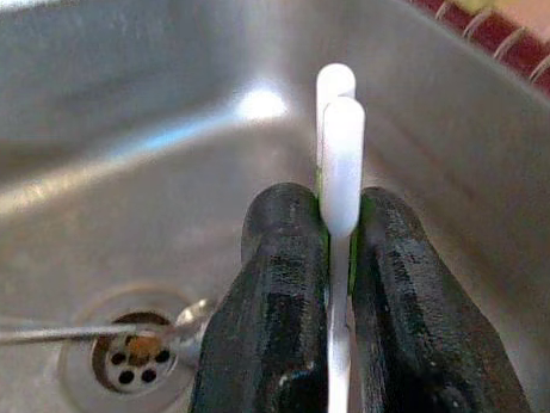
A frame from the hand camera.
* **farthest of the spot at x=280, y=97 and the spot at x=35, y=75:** the spot at x=280, y=97
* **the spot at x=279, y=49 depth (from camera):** 33.4 cm
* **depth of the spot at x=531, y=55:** 19.8 cm
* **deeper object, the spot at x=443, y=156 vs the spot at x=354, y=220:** the spot at x=443, y=156
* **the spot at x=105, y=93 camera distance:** 32.5 cm
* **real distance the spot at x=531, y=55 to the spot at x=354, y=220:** 16.1 cm
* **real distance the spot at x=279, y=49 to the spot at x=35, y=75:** 15.8 cm
